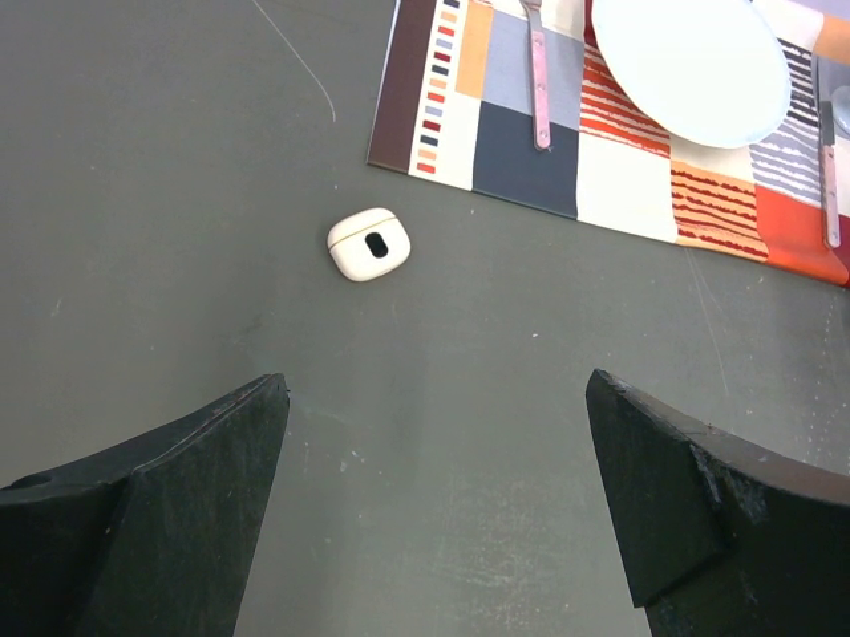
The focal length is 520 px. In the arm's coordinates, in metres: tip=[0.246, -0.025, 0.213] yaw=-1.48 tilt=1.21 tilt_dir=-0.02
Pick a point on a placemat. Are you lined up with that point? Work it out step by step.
Placemat: at (453, 118)
Spot straight below the gripper: (352, 443)
Offset right in the picture ~ 0.068 m
Offset up in the picture ~ 0.257 m
Picture right, in the arm's axes = (cos(yaw), sin(yaw)) = (cos(-1.48), sin(-1.48)) = (0.091, -0.996)
Picture up, in the arm's axes = (-sin(yaw), cos(yaw)) = (0.996, 0.091)
Move = offset right * picture right + offset up * picture up = 0.068 * (0.091, -0.996) + 0.257 * (0.996, 0.091) = (0.262, -0.044) m
Target = tip + move = (0.246, -0.025) + (0.262, -0.044) = (0.508, -0.069) m
Distance to move = sqrt(0.262**2 + (-0.044)**2) = 0.266 m
Lined up (within 0.02 m)? 0.266 >= 0.02, so no
